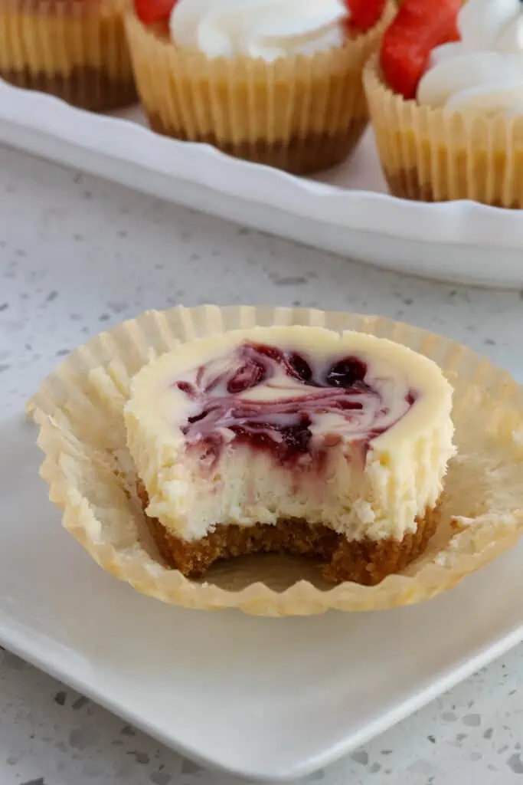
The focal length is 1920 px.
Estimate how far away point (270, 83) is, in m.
0.531
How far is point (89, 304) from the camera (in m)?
0.502
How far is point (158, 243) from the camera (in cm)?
53.9
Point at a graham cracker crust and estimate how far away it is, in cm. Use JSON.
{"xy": [294, 542], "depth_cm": 37.0}
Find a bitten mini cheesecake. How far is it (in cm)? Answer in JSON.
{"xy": [292, 449], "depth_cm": 36.6}
